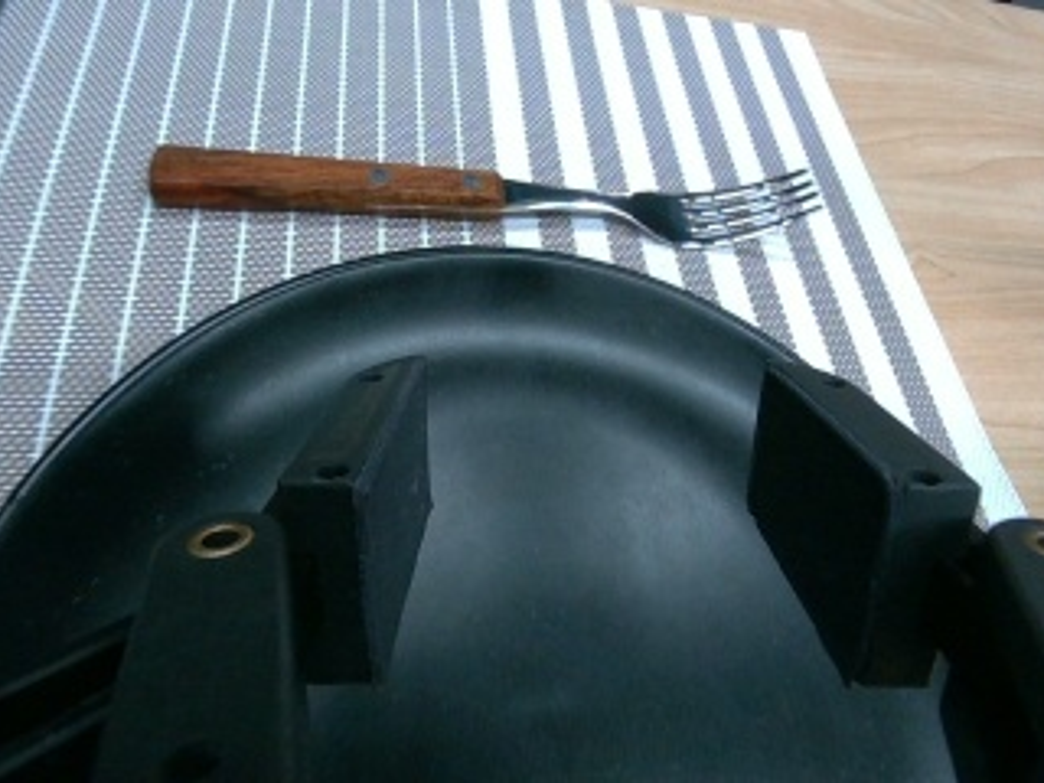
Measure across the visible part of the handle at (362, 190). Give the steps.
Real size ≈ 10.0 cm
Edge pixels: (150, 173), (505, 202)
Apparent size = √((505 − 150)² + (202 − 173)²) = 356 px
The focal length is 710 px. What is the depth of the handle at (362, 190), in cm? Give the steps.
Depth = focal length × real size ÷ apparent size = 710 × 10.0 ÷ 356 = 19.9 cm
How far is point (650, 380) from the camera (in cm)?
18.9
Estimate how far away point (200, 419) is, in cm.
15.4
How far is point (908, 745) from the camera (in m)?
0.158
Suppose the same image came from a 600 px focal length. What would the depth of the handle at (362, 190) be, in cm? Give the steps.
Depth = focal length × real size ÷ apparent size = 600 × 10.0 ÷ 356 = 16.9 cm
